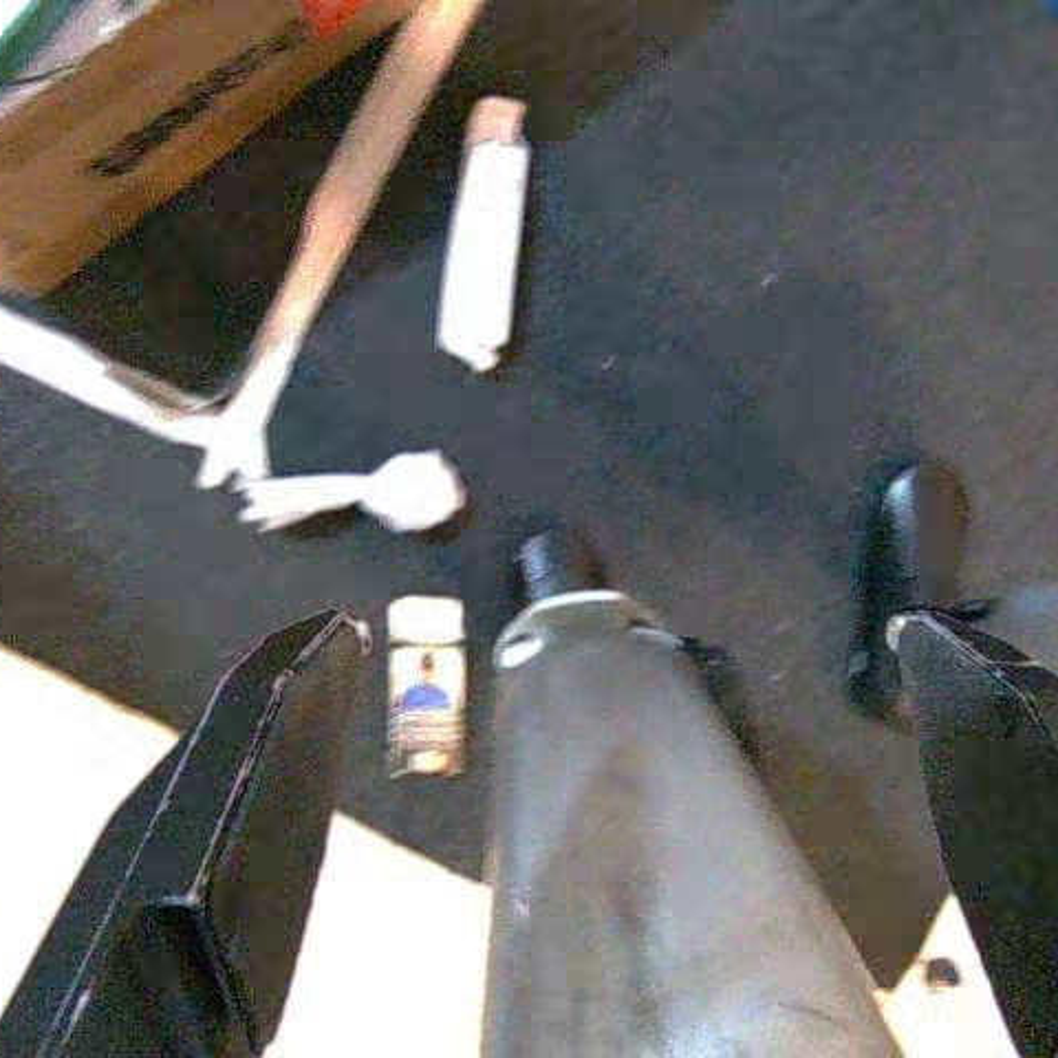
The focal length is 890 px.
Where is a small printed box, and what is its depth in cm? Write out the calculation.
Location: (422, 622)
Opposite edges: (427, 596), (427, 774)
Apparent span = 774 − 596 = 178 px
Real span ≈ 12.5 cm
Depth = focal length × real span / apparent span = 890 × 12.5 / 178 = 62.5 cm
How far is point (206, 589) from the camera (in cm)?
61.2
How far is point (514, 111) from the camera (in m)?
0.59
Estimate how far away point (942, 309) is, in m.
0.65
